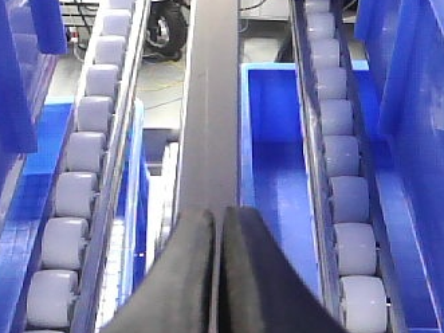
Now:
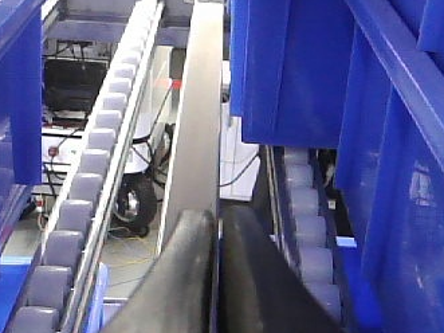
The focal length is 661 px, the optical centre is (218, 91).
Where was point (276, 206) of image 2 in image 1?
[299, 57]
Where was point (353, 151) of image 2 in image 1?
[374, 3]
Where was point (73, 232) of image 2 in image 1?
[102, 98]
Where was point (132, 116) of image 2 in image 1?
out of view
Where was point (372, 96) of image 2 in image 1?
out of view
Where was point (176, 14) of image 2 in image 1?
out of view
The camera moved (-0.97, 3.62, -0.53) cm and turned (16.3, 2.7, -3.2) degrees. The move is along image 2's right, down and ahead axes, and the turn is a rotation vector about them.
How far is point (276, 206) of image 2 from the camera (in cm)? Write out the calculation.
Match in image 1: (299, 57)
Lens distortion: small
Corrected for the turn = (299, 57) rotated by (-16.3, -2.7, 3.2) degrees = (266, 251)
Shift in y = 251 - 206 = 45 px
Pixels from centre = 251 - 91 = 160 px
Depth = (focal length · move down - pixels from centre · move ahead) / shift = (661 · 3.62 - 160 · (-0.53)) / 45 = (2392.82 - (-84.8)) / 45 = 2477.62 / 45 = 55.1 cm
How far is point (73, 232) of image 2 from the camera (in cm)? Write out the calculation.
Match in image 1: (102, 98)
Lens distortion: small
Corrected for the turn = (102, 98) rotated by (-16.3, -2.7, 3.2) degrees = (58, 285)
Shift in y = 285 - 232 = 53 px
Pixels from centre = 285 - 91 = 194 px
Depth = (focal length · move down - pixels from centre · move ahead) / shift = (661 · 3.62 - 194 · (-0.53)) / 53 = (2392.82 - (-102.82)) / 53 = 2495.64 / 53 = 47.1 cm
